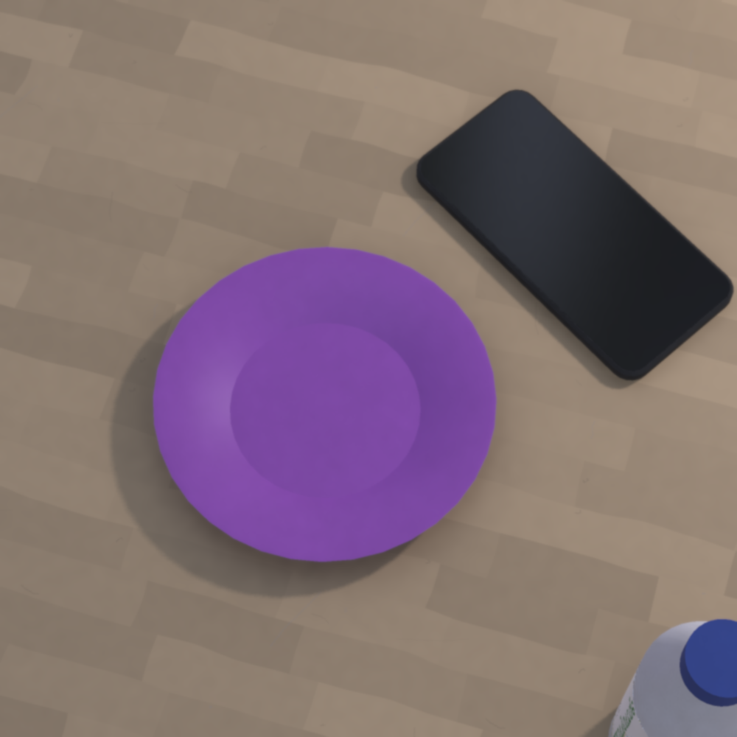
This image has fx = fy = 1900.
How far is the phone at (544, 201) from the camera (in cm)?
96.2
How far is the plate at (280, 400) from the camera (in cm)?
88.0
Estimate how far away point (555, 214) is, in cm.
92.6
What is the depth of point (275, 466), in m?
0.875
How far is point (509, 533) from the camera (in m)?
0.866
